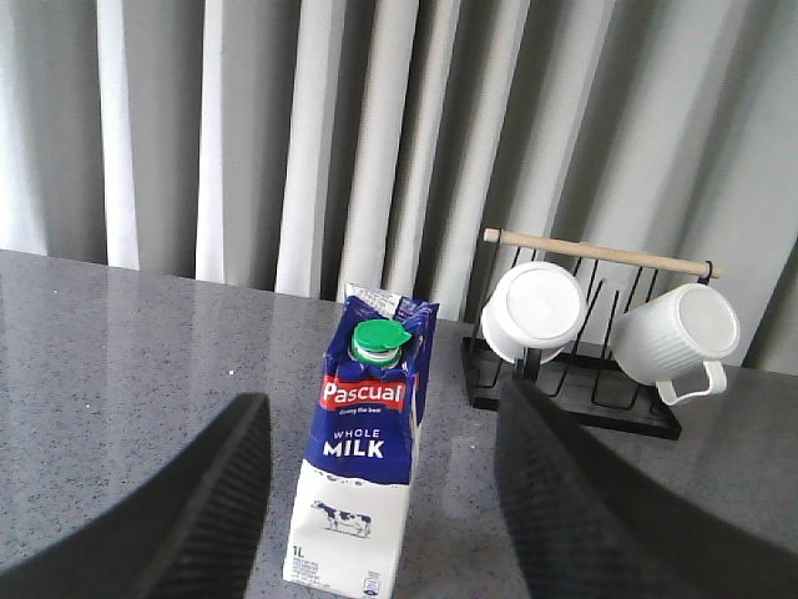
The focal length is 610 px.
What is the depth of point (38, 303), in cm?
69.6
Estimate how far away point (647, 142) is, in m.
0.720
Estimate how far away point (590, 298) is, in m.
0.736
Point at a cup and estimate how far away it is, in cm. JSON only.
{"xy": [682, 331], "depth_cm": 57.2}
